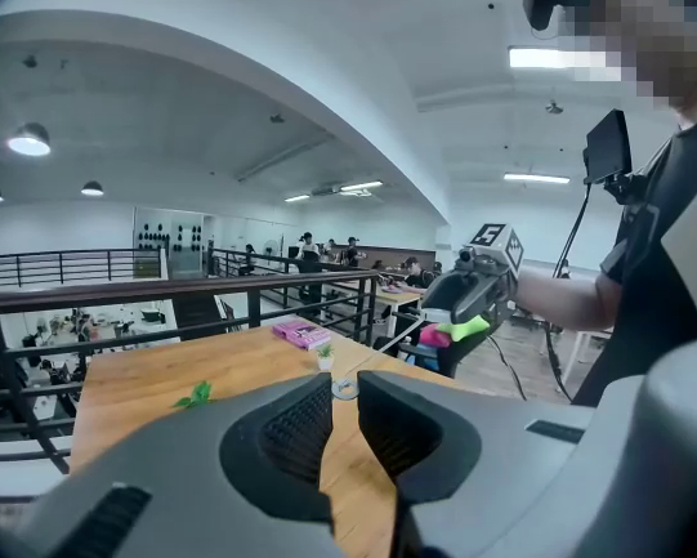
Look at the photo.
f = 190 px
Operator: What's the camera depth reading for the surface at (272, 379)? [m] Round it.
Robot: 0.5 metres.
Operator: How much is the distance from the surface at (253, 204) to the surface at (506, 184)? [m] Round it.
Robot: 7.0 metres.
Operator: Find the depth of the surface at (228, 223). [m] Round it.
Robot: 5.2 metres.
Operator: How far away from the viewer does the surface at (184, 285) sit? [m] Round it.
Robot: 0.7 metres.
Operator: Distance from the surface at (436, 329) to the surface at (184, 285)? [m] Round it.
Robot: 1.5 metres.
Operator: Which is the far one, the surface at (506, 184) or the surface at (287, 117)?
Robot: The surface at (506, 184).
Operator: Now determine: the surface at (436, 329) or the surface at (253, 204), which is farther from the camera?
Robot: The surface at (253, 204).
